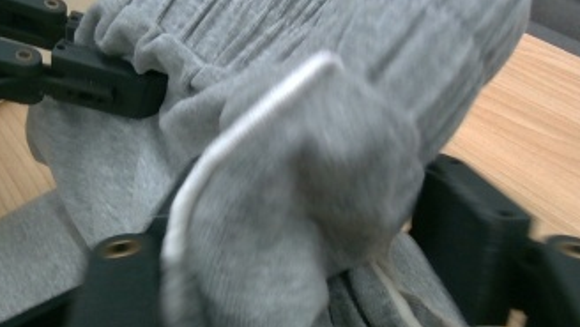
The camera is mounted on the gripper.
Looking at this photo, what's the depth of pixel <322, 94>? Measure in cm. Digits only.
8.0

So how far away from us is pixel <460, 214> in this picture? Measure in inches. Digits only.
3.0

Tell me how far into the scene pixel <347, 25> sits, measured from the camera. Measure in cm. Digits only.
9.0

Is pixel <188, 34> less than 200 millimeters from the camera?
Yes

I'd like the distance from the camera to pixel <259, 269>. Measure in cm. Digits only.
7.9

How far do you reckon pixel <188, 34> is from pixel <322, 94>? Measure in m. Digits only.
0.056

